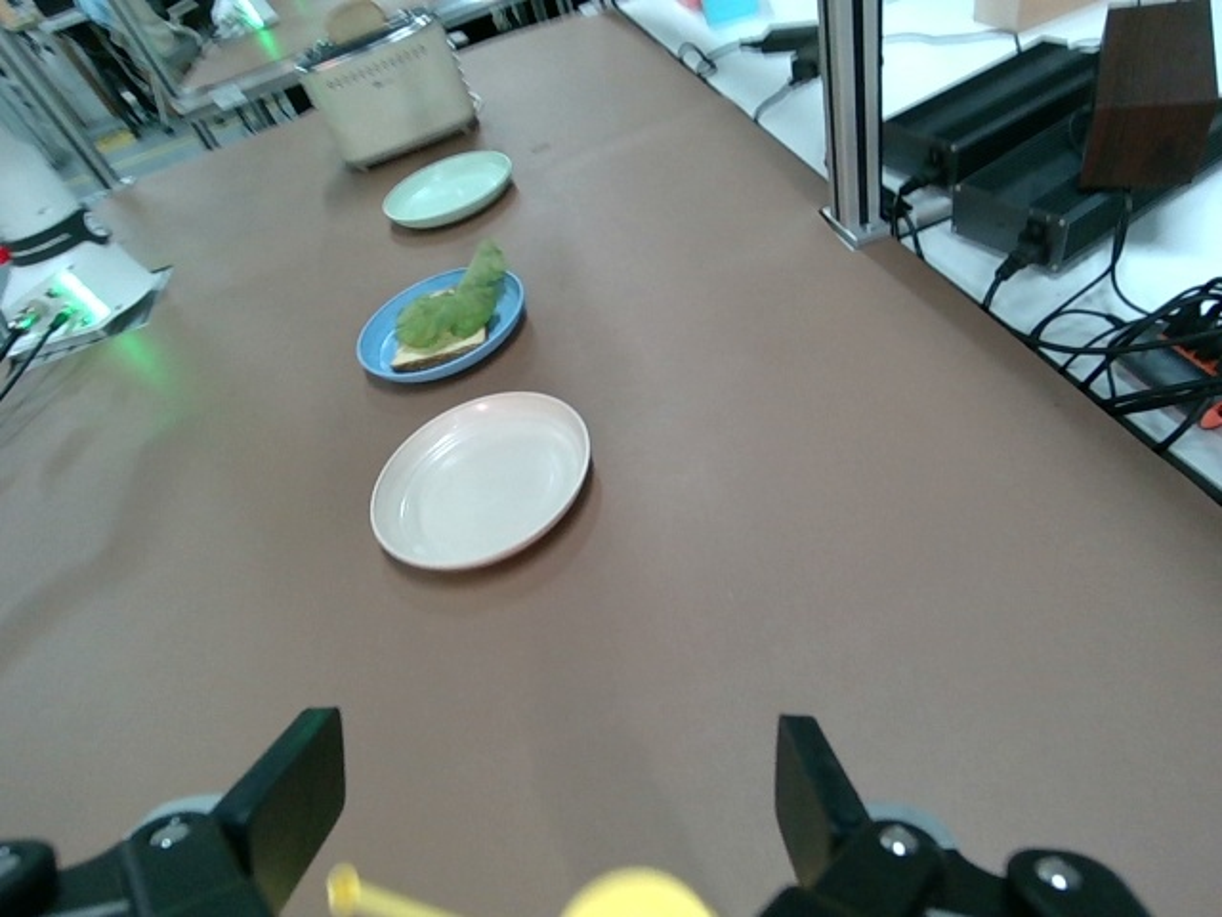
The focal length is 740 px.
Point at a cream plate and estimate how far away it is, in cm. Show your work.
Position in the image: (489, 472)
Endpoints: (377, 534), (585, 430)
Span in pixels = √((585 - 377)² + (534 - 430)²) = 233 px
Actual span ≈ 19.6 cm
Depth = focal length × actual span / span in pixels = 740 × 19.6 / 233 = 62.2 cm
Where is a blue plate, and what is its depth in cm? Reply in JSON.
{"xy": [375, 344], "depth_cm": 83.8}
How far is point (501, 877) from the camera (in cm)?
42.0
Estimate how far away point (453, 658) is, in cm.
53.5
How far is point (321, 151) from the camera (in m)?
1.452
